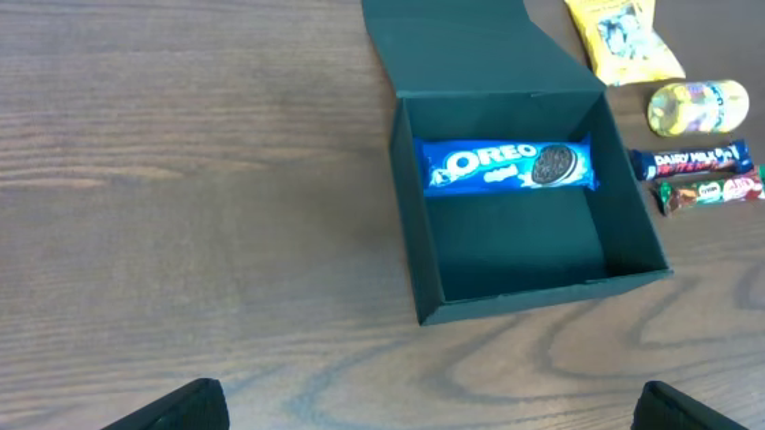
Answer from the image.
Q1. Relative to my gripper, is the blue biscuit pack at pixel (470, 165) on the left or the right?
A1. right

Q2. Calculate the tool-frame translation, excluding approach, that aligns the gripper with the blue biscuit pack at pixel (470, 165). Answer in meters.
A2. right: 0.040 and down: 0.039

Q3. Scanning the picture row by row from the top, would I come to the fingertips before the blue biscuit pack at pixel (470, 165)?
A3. no

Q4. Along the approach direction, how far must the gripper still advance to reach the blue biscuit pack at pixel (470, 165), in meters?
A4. 0.325

